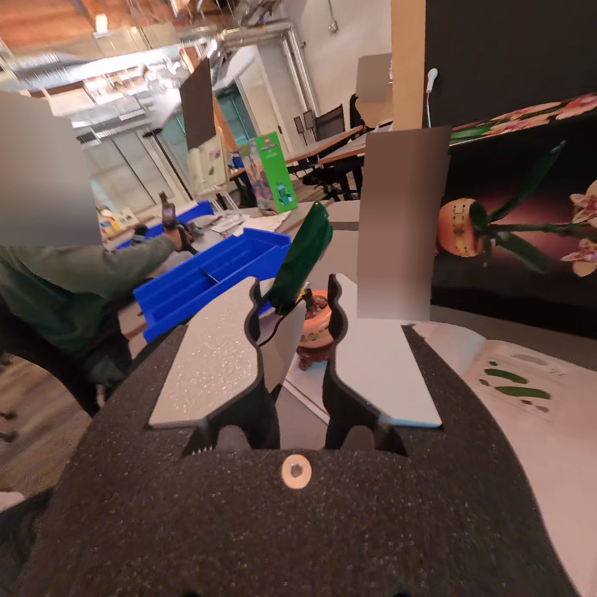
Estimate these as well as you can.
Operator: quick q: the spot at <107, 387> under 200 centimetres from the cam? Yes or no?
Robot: Yes.
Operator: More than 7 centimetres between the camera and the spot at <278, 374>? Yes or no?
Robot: Yes.
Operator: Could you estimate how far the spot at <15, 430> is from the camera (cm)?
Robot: 187.3 centimetres.
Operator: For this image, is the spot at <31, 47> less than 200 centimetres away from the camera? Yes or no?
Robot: No.
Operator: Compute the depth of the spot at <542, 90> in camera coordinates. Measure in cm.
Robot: 24.0 centimetres.
